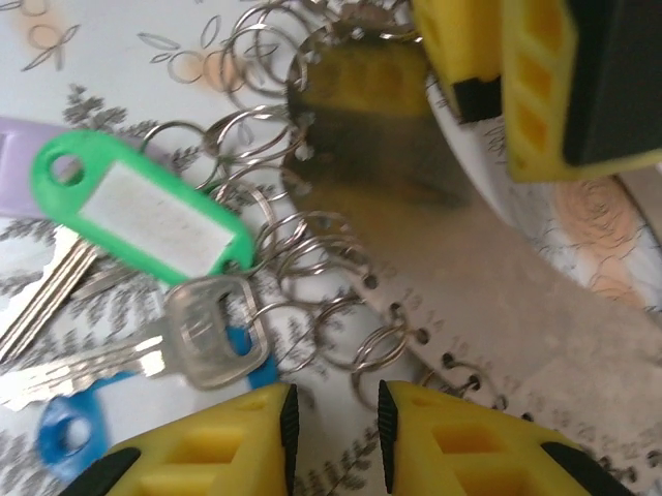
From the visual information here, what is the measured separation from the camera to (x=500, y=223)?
0.413 ft

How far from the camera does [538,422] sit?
114 mm

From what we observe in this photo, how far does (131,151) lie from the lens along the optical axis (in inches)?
3.50

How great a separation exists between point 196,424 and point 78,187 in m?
0.055

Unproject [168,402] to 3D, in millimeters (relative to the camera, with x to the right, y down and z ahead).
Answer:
(-37, 35, 90)

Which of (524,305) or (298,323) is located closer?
(298,323)

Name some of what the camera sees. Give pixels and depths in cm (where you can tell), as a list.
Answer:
- small wire rings [310, 257]
- silver key [212, 332]: 9.6 cm
- blue tag [62, 429]: 8.3 cm
- green-tagged key [134, 207]: 8.9 cm

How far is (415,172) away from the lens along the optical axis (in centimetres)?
12.1

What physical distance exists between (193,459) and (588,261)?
0.130 metres

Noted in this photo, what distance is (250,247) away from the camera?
10.1 cm

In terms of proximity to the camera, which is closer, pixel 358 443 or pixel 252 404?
pixel 252 404

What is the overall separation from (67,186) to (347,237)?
0.066m

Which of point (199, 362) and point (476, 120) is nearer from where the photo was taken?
point (199, 362)

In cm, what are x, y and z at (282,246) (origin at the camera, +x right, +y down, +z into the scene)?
(-1.3, 0.0, 10.5)

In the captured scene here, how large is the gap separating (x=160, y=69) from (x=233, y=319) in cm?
6.9

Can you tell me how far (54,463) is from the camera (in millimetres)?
81

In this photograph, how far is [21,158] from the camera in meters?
0.092

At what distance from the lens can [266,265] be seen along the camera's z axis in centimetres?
10.3
